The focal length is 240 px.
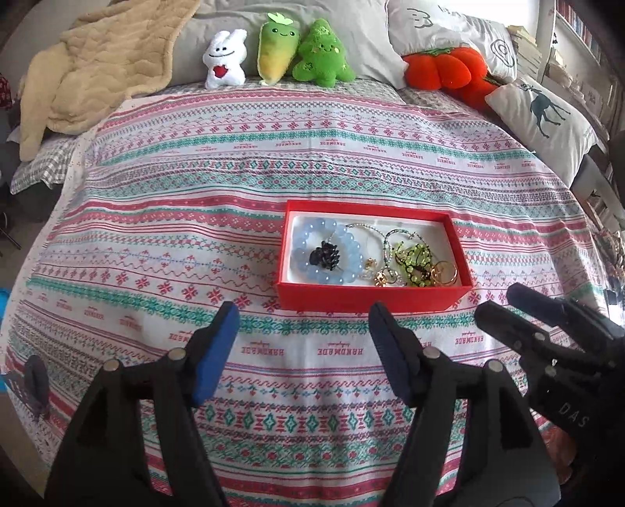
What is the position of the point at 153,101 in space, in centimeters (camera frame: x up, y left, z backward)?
(32.9, 33.8, -39.8)

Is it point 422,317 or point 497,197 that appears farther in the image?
point 497,197

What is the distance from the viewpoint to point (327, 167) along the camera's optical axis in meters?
0.313

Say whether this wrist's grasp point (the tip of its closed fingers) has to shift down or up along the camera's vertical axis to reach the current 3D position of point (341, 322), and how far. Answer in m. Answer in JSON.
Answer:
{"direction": "down", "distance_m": 0.036}

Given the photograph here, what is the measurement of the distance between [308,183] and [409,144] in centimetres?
21.7

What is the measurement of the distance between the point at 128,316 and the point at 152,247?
0.083m

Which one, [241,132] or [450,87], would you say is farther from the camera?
[450,87]

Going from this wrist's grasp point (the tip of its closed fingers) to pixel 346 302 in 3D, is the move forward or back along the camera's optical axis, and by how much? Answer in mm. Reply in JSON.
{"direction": "forward", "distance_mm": 71}

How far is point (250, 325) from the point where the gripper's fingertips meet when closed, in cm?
9.8

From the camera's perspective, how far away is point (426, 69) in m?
0.525

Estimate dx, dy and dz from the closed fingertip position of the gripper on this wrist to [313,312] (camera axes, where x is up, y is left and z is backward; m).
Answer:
(-0.028, -0.011, -0.090)

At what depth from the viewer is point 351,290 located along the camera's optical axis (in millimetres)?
183

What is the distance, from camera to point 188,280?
0.735 feet

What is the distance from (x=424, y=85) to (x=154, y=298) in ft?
2.837

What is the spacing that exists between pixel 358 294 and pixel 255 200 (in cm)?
17.4

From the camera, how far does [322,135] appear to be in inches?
14.20

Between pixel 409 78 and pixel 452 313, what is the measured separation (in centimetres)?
74.7

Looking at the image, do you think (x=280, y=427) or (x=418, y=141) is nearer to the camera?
(x=280, y=427)

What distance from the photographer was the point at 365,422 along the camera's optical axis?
0.519 feet

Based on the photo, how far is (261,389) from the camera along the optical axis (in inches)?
6.92

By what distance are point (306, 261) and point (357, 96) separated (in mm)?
397

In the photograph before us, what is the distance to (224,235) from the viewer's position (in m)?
0.262

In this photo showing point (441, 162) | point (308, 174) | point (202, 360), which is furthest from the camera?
point (441, 162)

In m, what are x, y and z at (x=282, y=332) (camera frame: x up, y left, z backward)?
(-0.077, 0.017, -0.205)

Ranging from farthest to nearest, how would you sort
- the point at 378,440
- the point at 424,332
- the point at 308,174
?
the point at 308,174
the point at 424,332
the point at 378,440

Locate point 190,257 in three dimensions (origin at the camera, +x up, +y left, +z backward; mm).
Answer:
(-12, 117, -232)

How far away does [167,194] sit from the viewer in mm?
294
